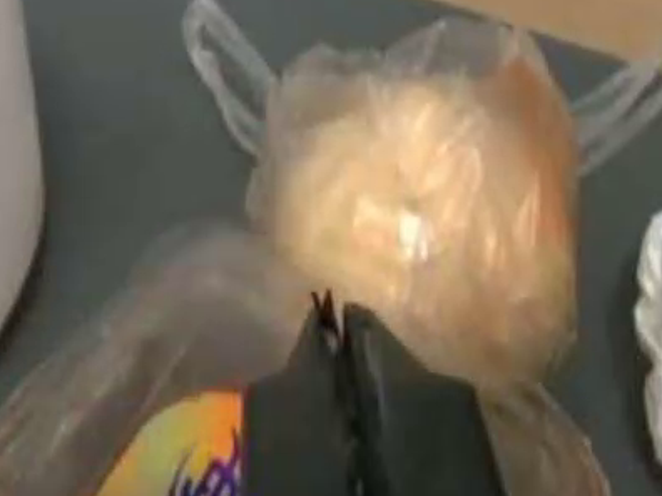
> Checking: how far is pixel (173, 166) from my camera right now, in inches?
11.3 in
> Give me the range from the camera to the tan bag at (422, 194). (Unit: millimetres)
185 mm
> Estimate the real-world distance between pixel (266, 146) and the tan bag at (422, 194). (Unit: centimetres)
4.9 cm
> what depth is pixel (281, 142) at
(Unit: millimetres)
208 mm
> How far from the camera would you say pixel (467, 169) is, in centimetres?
18.7 cm
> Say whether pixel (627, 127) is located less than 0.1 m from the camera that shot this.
no
